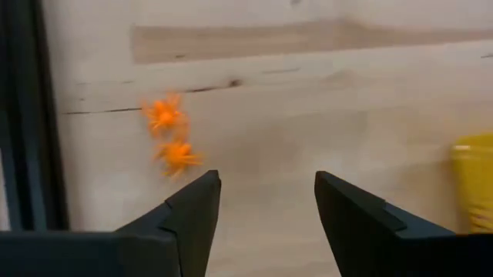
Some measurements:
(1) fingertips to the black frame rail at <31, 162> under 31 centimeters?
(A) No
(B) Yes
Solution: (B) Yes
